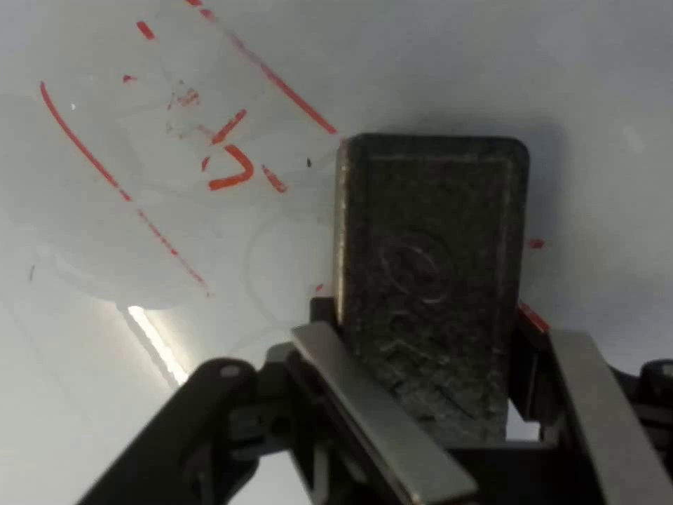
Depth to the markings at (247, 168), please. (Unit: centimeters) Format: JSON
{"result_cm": 18.0}
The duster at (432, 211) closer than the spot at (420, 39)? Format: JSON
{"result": true}
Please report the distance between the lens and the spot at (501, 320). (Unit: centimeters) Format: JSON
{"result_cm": 14.0}
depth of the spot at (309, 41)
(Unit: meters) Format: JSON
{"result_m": 0.173}
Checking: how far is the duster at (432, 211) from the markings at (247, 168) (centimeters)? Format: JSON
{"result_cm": 7.4}
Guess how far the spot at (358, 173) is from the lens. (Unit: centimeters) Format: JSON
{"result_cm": 13.4}
